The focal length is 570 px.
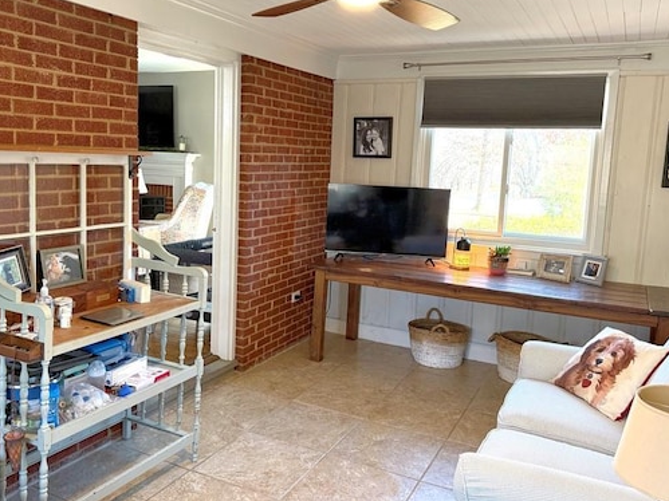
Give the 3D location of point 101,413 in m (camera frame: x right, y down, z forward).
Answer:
(-0.94, 0.65, 2.31)

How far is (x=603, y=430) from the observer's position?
243 cm

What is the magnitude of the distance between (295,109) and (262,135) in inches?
19.5

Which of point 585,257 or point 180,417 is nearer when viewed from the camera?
point 180,417

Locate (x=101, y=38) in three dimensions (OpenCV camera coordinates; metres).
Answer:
(-1.10, -1.00, 2.64)

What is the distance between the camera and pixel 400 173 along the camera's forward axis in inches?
184

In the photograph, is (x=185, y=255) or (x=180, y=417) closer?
(x=180, y=417)

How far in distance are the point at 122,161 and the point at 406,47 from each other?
2370mm

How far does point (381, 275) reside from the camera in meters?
4.04

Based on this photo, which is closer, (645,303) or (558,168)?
(645,303)

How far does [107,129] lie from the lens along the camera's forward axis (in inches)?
109

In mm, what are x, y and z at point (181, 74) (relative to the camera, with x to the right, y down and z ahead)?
(-1827, -2107, 6729)

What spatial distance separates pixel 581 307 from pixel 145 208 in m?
4.94

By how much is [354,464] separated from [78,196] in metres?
1.89

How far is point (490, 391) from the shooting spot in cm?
396

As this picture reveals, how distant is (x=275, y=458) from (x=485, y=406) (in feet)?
4.84

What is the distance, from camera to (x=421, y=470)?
2927 mm

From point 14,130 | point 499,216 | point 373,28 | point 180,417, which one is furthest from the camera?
point 499,216

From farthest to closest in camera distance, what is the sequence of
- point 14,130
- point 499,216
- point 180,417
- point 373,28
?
point 499,216 > point 373,28 > point 180,417 > point 14,130

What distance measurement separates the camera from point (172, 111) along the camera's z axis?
267 inches

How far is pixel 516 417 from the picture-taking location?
8.26 ft

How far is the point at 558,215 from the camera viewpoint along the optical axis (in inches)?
167

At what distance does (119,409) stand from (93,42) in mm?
1661
